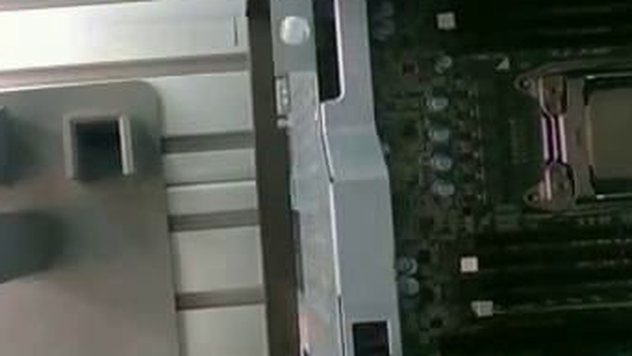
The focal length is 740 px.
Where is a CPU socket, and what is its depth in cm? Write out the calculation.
Position in the image: (623, 123)
Endpoints: (617, 61), (627, 205)
Size in the image = sqrt((627 - 617)^2 + (205 - 61)^2) = 144 px
Real size: about 7.1 cm
Distance from the camera = focal length * real size / size in the image = 740 * 7.1 / 144 = 36.5 cm
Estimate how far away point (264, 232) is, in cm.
35.5
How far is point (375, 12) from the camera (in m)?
0.354
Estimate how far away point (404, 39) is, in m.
0.358
